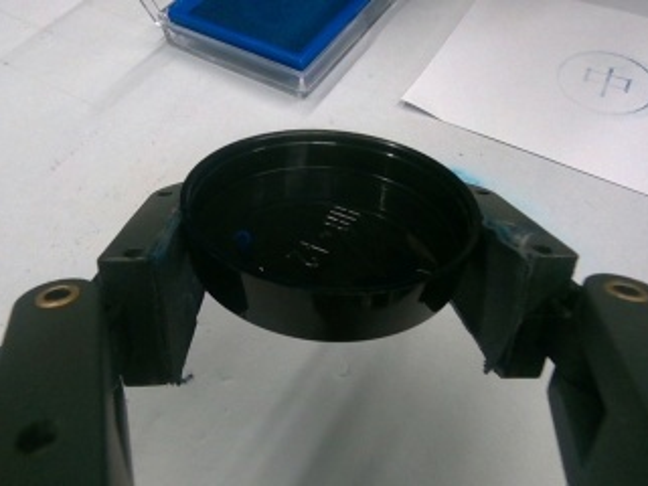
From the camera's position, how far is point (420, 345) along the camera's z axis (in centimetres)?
14.2

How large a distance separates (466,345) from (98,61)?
22.1 cm

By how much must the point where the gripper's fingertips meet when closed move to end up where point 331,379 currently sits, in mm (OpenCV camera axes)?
(4, 47, 29)

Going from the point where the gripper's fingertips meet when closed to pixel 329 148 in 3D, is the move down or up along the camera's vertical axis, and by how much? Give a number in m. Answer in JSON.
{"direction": "up", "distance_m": 0.020}

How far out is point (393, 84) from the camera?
0.669ft

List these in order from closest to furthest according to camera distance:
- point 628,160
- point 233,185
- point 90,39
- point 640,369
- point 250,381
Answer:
1. point 640,369
2. point 233,185
3. point 250,381
4. point 628,160
5. point 90,39

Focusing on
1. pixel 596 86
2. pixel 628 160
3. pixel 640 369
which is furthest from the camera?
pixel 596 86

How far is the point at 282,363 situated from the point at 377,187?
6.4 centimetres

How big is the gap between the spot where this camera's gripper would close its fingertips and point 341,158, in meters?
0.020

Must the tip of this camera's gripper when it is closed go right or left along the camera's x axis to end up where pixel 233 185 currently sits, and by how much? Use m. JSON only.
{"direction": "left", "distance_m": 0.021}

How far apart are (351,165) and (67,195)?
0.422ft

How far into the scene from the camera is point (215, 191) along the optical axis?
104 mm

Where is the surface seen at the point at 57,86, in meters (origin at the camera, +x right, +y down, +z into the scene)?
(-0.134, -0.079, 0.212)

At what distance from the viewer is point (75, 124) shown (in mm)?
198

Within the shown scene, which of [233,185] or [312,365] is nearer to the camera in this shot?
[233,185]

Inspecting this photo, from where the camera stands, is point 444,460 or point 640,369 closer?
point 640,369

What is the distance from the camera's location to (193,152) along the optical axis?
186mm

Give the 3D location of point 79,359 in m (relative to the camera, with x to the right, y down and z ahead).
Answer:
(-0.034, 0.016, 0.059)

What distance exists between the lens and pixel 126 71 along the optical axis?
21.6 centimetres

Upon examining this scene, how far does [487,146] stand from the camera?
0.599 feet

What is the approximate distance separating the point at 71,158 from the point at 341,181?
0.449 feet

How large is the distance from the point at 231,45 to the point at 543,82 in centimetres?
14.2

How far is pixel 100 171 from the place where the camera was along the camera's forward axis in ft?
0.599

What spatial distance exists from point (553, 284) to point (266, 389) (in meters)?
0.089

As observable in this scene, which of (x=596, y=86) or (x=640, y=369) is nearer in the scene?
(x=640, y=369)

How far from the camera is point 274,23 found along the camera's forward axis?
0.682 ft

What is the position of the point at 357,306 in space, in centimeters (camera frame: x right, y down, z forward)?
(0.6, 1.1, 7.5)
